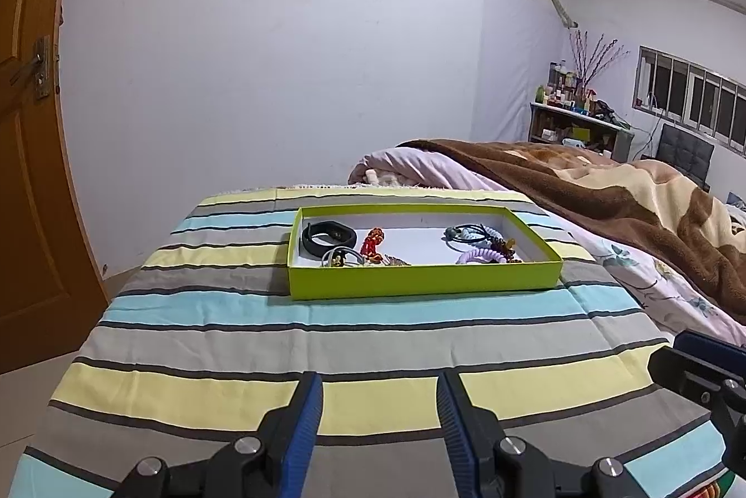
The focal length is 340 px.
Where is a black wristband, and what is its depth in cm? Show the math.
Position in the image: (344, 237)
Edge pixels: (302, 242), (356, 235)
Size in pixels = √((356 - 302)² + (242 - 235)²) = 54 px
Real size ≈ 6.1 cm
Distance = focal length × real size / size in pixels = 340 × 6.1 / 54 = 38.4 cm
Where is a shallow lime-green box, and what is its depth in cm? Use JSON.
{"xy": [412, 227], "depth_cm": 43.6}
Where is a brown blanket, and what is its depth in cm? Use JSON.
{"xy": [646, 206], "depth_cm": 64.6}
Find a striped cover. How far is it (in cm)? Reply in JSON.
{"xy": [202, 344], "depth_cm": 24.9}
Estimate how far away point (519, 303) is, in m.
0.314
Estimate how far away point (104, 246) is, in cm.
102.5
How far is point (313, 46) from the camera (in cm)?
111.8
